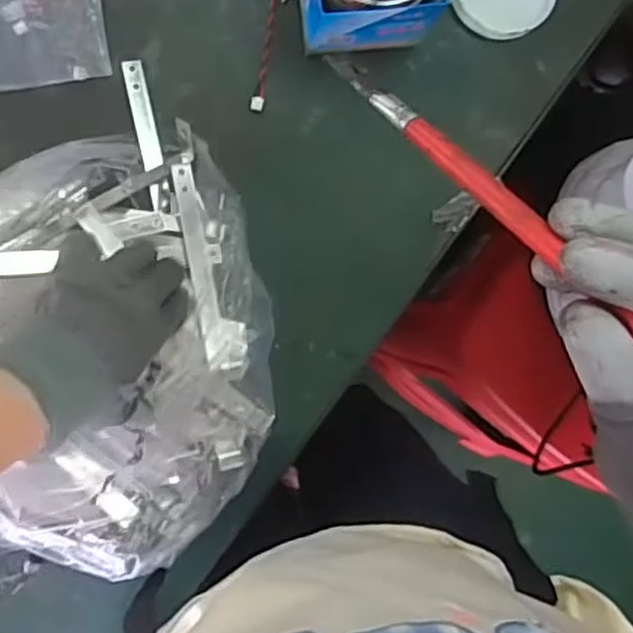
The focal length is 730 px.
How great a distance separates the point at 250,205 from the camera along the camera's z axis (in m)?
0.58

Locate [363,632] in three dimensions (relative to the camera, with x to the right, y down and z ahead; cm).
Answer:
(1.7, 11.6, 29.6)

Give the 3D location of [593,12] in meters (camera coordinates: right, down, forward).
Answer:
(0.238, -0.262, 0.599)

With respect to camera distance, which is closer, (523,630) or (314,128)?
(523,630)

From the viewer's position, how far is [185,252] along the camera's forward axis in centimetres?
52.3

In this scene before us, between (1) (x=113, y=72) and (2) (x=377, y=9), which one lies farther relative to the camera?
(1) (x=113, y=72)

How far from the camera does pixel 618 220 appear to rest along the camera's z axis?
0.788ft

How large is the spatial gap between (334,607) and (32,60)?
451 mm

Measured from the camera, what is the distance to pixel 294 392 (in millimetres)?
597

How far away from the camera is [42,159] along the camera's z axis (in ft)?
1.54

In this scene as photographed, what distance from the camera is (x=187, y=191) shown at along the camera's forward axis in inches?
20.83

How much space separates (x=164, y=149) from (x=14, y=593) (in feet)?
1.17

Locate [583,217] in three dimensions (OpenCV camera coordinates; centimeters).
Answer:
(8.9, -3.4, 24.3)

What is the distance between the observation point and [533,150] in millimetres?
789

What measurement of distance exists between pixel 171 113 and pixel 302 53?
0.12m

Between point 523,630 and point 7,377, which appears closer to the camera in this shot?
point 523,630

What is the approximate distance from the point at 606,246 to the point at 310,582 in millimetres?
216

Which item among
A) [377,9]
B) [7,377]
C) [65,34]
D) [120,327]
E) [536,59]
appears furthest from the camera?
[536,59]

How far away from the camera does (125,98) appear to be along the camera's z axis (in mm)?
553

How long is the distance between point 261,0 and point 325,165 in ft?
0.49

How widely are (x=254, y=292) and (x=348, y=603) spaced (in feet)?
0.77

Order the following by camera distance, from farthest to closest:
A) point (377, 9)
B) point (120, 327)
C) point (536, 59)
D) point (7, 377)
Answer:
point (536, 59)
point (377, 9)
point (120, 327)
point (7, 377)

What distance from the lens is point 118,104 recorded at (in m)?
0.55
